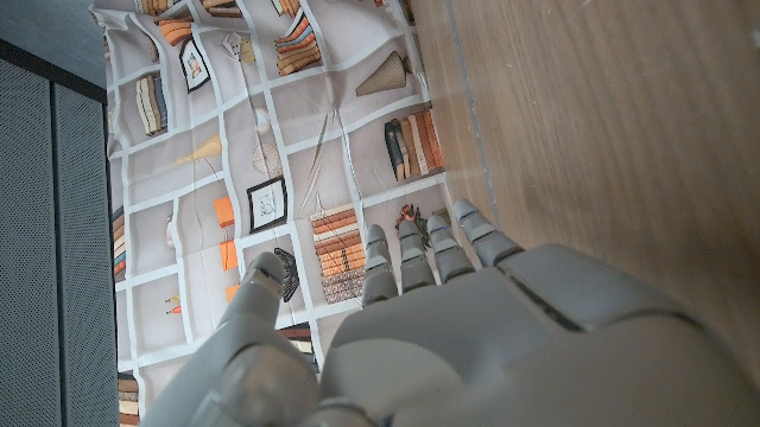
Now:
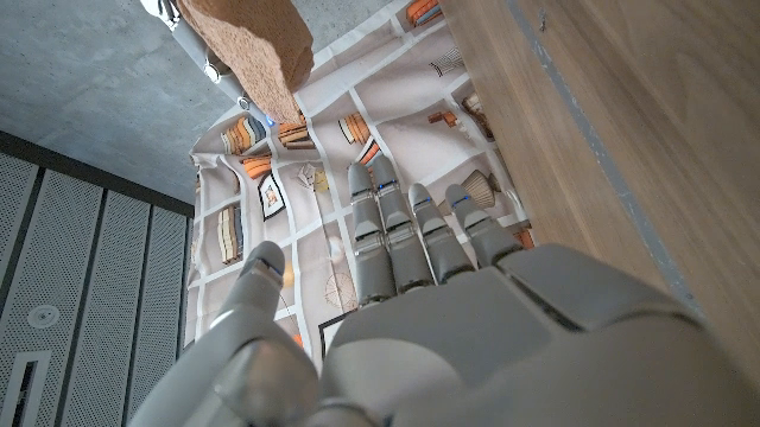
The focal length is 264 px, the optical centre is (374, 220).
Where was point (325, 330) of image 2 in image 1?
[254, 193]
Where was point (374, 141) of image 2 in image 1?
[304, 15]
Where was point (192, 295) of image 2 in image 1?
[116, 166]
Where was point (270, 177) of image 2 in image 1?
[191, 43]
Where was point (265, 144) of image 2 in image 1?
[185, 6]
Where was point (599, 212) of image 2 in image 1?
[450, 61]
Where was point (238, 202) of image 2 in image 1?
[157, 71]
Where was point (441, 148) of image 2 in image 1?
[366, 27]
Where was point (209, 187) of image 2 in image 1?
[121, 53]
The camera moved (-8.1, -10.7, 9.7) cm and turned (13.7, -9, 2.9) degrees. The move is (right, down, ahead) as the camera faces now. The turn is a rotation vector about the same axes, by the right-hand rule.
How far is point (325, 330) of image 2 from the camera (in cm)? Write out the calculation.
Match in image 1: (254, 193)
Lens distortion: small, but non-square pixels can throw off triangulation
Depth by eye ≈ 56.3 cm
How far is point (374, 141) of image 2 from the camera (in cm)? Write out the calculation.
Match in image 1: (304, 15)
Lens distortion: small, but non-square pixels can throw off triangulation
Depth by eye ≈ 66.9 cm
